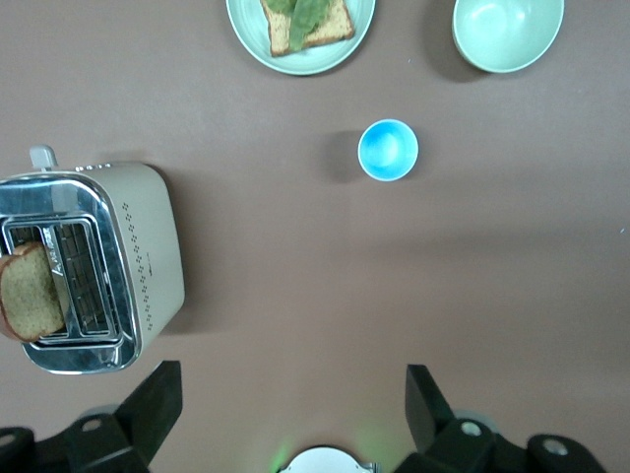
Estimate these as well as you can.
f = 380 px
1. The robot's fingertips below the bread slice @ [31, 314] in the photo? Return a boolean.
True.
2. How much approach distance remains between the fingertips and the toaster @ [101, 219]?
0.266 m.
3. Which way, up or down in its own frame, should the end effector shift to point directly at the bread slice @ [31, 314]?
Down.
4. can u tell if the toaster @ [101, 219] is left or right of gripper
Left.
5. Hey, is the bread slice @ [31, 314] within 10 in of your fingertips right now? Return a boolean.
False
